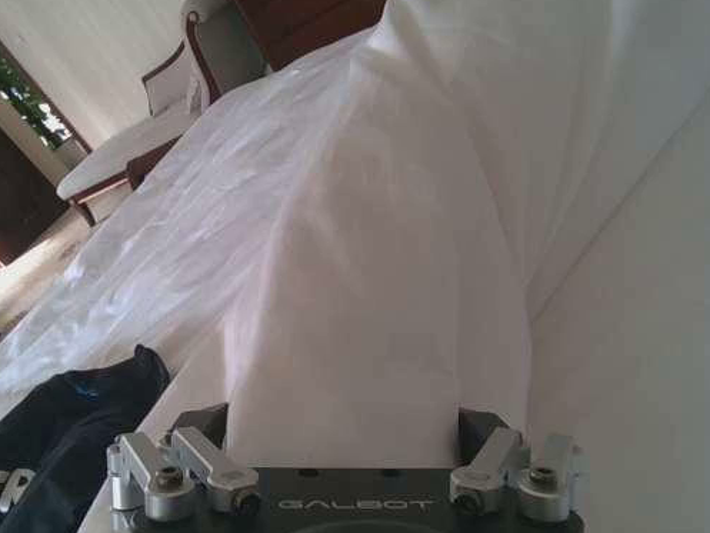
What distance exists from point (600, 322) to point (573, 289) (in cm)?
2.8

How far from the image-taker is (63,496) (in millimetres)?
497

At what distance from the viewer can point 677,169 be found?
38.1 centimetres

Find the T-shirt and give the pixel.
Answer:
[15,495]

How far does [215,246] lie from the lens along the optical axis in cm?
88.6

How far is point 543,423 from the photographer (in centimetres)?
29.6

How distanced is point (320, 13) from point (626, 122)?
114.04 inches

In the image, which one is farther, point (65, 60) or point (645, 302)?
point (65, 60)

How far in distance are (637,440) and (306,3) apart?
3.059 metres

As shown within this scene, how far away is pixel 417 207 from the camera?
25.1cm

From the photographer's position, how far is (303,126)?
1.123m

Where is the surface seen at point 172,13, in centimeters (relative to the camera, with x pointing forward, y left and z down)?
(359.2, 118.4, -163.5)

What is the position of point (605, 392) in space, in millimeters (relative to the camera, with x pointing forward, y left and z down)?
(299, -130, 66)

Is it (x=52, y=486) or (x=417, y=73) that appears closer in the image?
(x=417, y=73)

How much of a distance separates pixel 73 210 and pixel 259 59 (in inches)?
95.08

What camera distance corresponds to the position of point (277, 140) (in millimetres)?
1135

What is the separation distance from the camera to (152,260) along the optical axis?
3.201 ft
